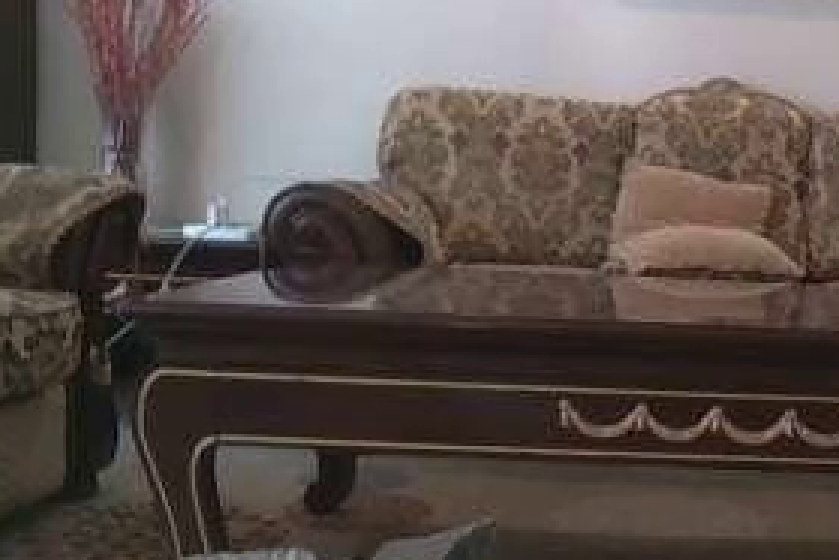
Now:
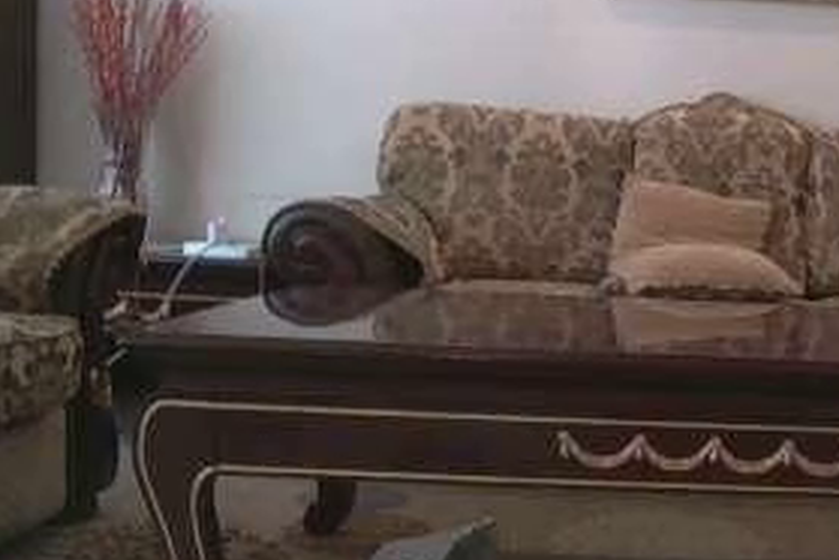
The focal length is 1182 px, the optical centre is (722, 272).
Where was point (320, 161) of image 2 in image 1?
[320, 144]
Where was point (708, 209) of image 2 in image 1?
[708, 193]
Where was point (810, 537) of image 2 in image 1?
[811, 516]
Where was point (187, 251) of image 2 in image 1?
[187, 233]
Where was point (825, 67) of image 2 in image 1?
[826, 53]
